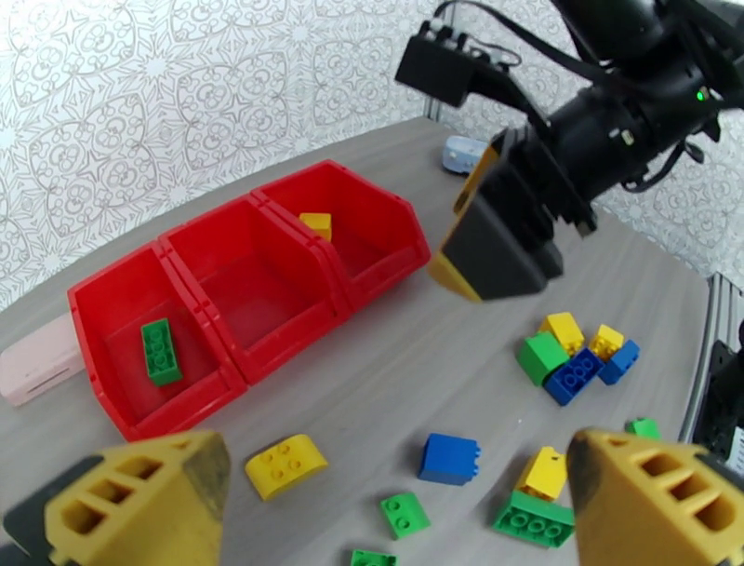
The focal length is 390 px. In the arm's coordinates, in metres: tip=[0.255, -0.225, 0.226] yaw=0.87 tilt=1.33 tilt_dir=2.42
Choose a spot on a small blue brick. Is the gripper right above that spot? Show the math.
Small blue brick: pixel (450, 456)
Spot straight below the gripper: (366, 550)
Gap right in the picture ≈ 0.061 m
Gap up in the picture ≈ 0.075 m
Picture right, in the arm's axes = (cos(yaw), sin(yaw)) = (cos(0.87), sin(0.87)) = (0.645, 0.764)
Picture up, in the arm's axes = (-sin(yaw), cos(yaw)) = (-0.764, 0.645)
Move = gap right · picture right + gap up · picture up = 0.061 · (0.645, 0.764) + 0.075 · (-0.764, 0.645) = (-0.018, 0.095) m
New position = tip + move = (0.255, -0.225) + (-0.018, 0.095) = (0.237, -0.130) m
Distance to move = √((-0.018)² + 0.095²) = 0.097 m
Lined up (within 0.02 m)? 0.097 ≥ 0.02, so no
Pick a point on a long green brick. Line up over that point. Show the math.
Long green brick: pixel (164, 370)
Spot straight below the gripper: (366, 550)
Gap right in the picture ≈ -0.194 m
Gap up in the picture ≈ 0.135 m
Picture right, in the arm's axes = (cos(yaw), sin(yaw)) = (cos(0.87), sin(0.87)) = (0.645, 0.764)
Picture up, in the arm's axes = (-sin(yaw), cos(yaw)) = (-0.764, 0.645)
Move = gap right · picture right + gap up · picture up = -0.194 · (0.645, 0.764) + 0.135 · (-0.764, 0.645) = (-0.228, -0.061) m
New position = tip + move = (0.255, -0.225) + (-0.228, -0.061) = (0.027, -0.286) m
Distance to move = √((-0.228)² + (-0.061)²) = 0.236 m
Lined up to begin with (within 0.02 m)? 0.236 ≥ 0.02, so no
